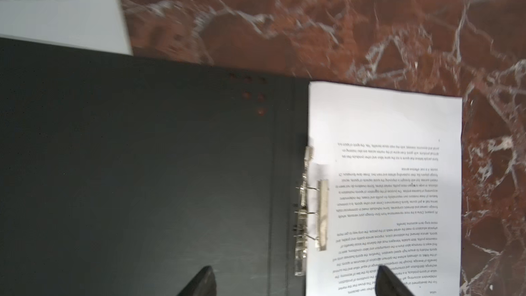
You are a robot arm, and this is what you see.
> How much more forward travel do the fingers need to be level with the sheet seen at column 384, row 137?
(A) 33 centimeters (B) 11 centimeters (C) 19 centimeters
(C) 19 centimeters
> How far must the jaws travel forward to reach the level of the black folder seen at column 143, row 157?
(A) 4 centimeters (B) 12 centimeters (C) 2 centimeters (D) 7 centimeters
(B) 12 centimeters
> Horizontal alignment with the black folder seen at column 143, row 157 requires moving which way, left or right?
(A) right (B) left
(B) left
> What lateral correction lines the TCP up with the sheet seen at column 384, row 137?
(A) 11 centimeters to the left (B) 11 centimeters to the right
(B) 11 centimeters to the right
